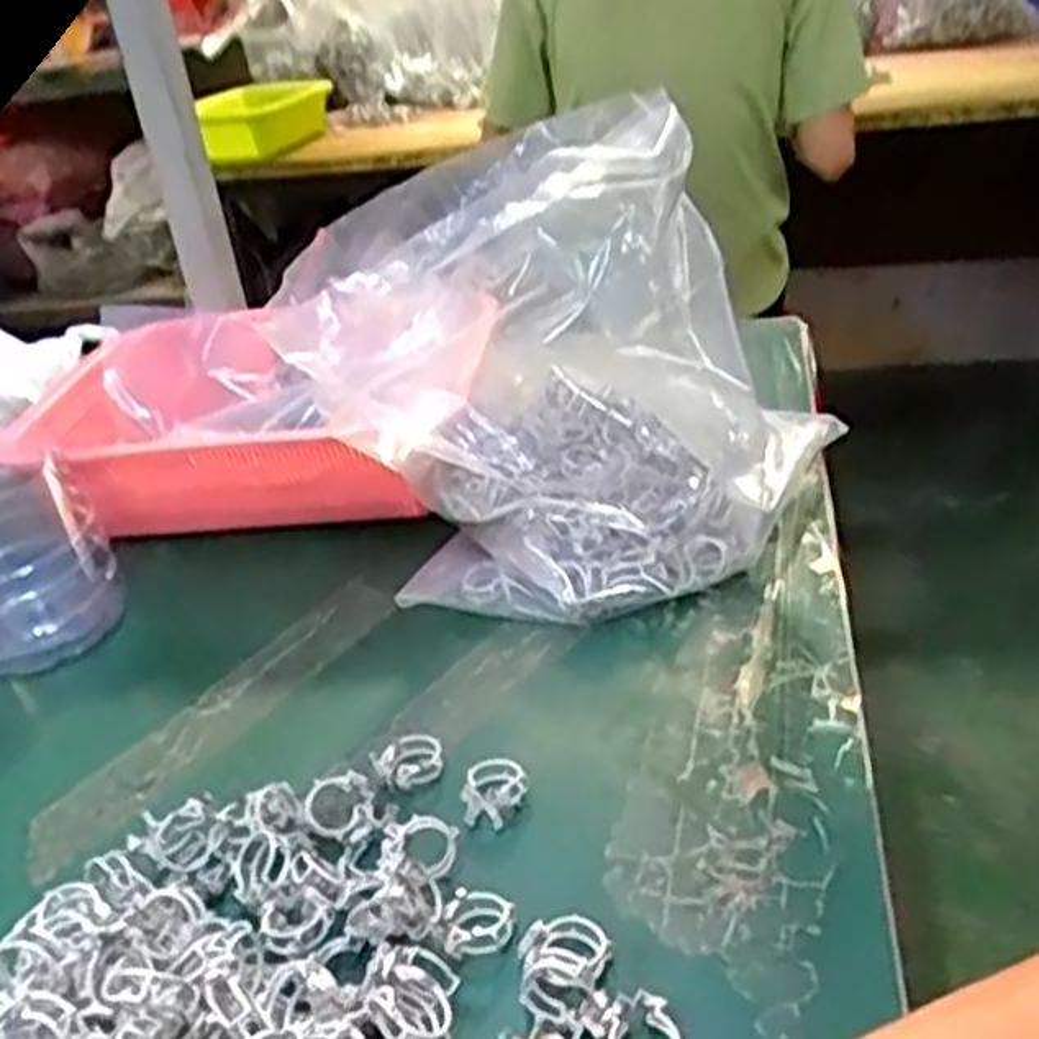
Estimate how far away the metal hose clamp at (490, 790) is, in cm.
46.9
